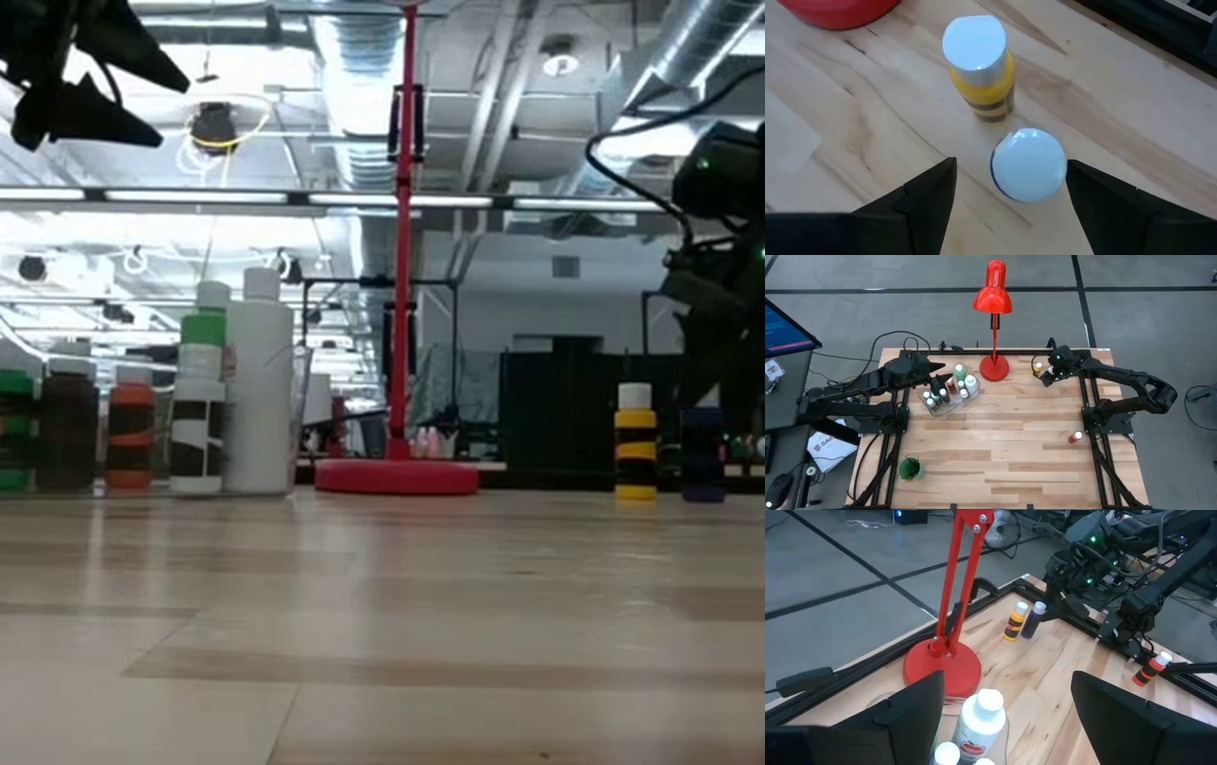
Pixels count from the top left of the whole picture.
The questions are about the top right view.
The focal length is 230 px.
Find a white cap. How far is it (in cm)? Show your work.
Pixel: (1029, 164)
Endpoints: (991, 165), (1066, 165)
Size in the image = 1066 − 991 = 75 px
Actual size ≈ 2.8 cm
Depth = focal length × actual size ÷ size in the image = 230 × 2.8 ÷ 75 = 8.6 cm
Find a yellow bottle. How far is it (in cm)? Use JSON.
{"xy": [976, 67], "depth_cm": 9.2}
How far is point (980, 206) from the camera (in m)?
0.178
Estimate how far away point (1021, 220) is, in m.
0.173
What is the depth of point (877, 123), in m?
0.199
